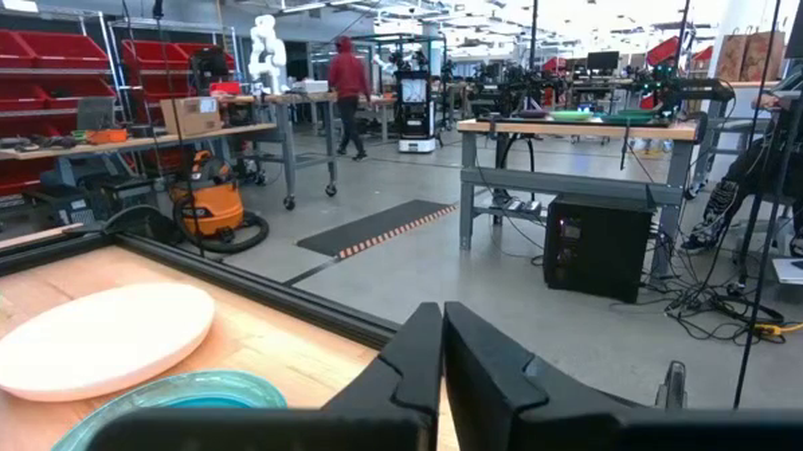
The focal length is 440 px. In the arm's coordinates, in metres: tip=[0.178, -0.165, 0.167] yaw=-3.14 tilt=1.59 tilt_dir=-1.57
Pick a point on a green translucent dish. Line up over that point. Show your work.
Green translucent dish: pixel (208, 388)
Going straight down, the gripper lands: below the image
Gap right in the image ≈ -0.169 m
Gap up in the image ≈ 0.193 m
Image right, in the arm's axes = (cos(yaw), sin(yaw)) = (cos(-3.14), sin(-3.14)) = (-1.000, -0.002)
Image up, in the arm's axes = (-sin(yaw), cos(yaw)) = (0.002, -1.000)
Move = gap right × image right + gap up × image up = -0.169 × (-1.000, -0.002) + 0.193 × (0.002, -1.000) = (0.169, -0.193) m
New position = tip + move = (0.178, -0.165) + (0.169, -0.193) = (0.347, -0.358) m
Distance to move = √(0.169² + (-0.193)²) = 0.257 m
Lined up before the move (within 0.02 m)? 0.257 ≥ 0.02, so no
